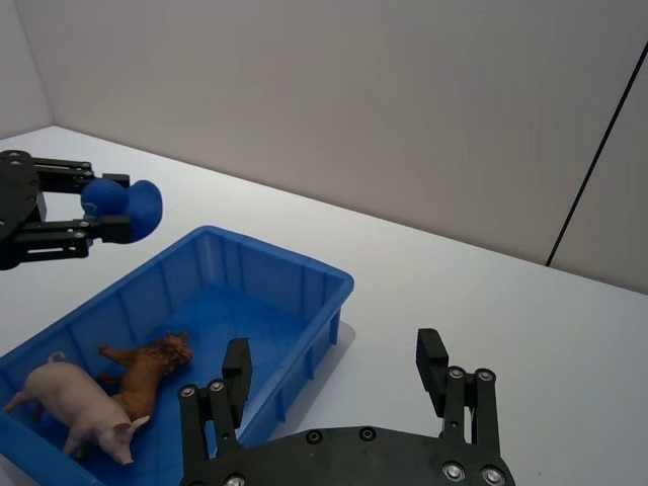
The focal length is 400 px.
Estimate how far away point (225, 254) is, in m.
0.415
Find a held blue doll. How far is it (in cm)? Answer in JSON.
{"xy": [138, 205], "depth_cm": 27.1}
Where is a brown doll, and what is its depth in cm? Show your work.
Pixel: (148, 367)
Edges: (141, 346), (153, 408)
Apparent size = √((153 − 141)² + (408 − 346)²) = 63 px
Real size ≈ 5.2 cm
Distance from the camera = focal length × real size / apparent size = 400 × 5.2 / 63 = 33.0 cm
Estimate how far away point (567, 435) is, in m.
0.319
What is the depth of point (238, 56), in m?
0.562
